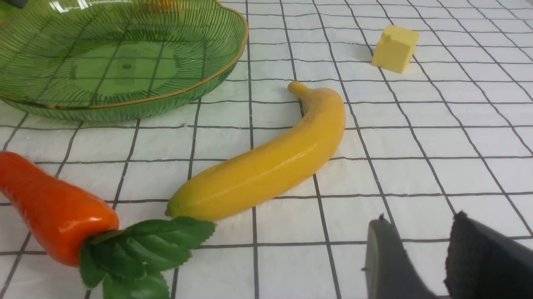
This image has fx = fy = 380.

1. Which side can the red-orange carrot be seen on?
Left.
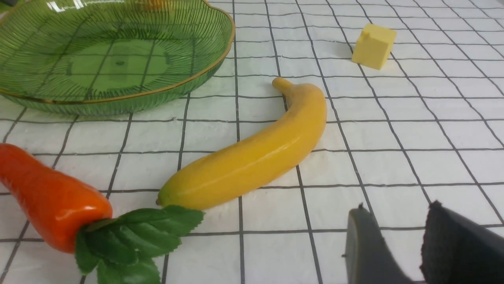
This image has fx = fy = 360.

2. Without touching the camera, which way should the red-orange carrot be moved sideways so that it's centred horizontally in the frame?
Right.
